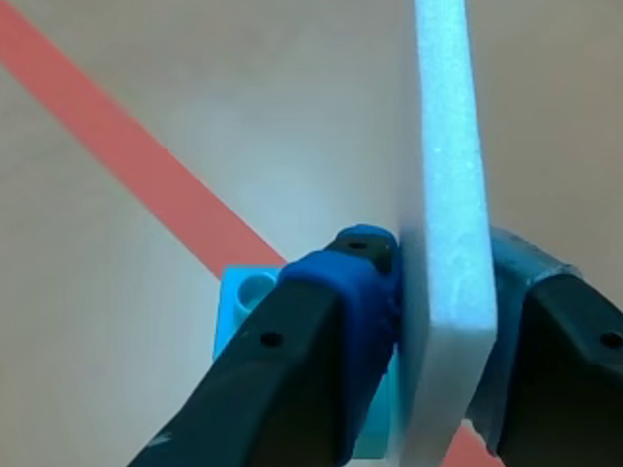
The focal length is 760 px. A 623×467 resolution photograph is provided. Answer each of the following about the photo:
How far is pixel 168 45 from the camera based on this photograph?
27.4 cm

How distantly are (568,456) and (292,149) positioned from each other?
17.2cm

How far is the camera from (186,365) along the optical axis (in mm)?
210

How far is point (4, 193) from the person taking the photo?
239mm

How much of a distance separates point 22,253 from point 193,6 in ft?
0.377

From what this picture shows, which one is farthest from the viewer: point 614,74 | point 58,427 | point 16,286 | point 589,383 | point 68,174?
point 614,74

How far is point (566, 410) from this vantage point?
0.091m

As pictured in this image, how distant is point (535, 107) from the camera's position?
262 millimetres

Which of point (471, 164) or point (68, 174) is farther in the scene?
point (68, 174)

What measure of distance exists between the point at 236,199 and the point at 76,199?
0.161 ft

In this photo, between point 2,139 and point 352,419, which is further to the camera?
point 2,139

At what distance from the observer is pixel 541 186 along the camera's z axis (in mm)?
244

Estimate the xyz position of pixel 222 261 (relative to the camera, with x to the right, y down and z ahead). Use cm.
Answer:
(-2.6, 0.8, 22.8)

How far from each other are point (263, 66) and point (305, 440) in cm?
19.6

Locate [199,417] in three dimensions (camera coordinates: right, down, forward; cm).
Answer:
(-1.1, 1.9, 7.8)

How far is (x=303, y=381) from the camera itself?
9.0 cm

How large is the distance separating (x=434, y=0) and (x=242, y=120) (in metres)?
0.156

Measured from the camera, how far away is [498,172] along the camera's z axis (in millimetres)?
246

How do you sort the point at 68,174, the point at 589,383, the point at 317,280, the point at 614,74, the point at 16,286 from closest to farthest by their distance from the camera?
the point at 589,383 → the point at 317,280 → the point at 16,286 → the point at 68,174 → the point at 614,74

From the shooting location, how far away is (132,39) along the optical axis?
276 mm

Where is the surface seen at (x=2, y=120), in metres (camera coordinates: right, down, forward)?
(-0.101, -0.037, 0.255)
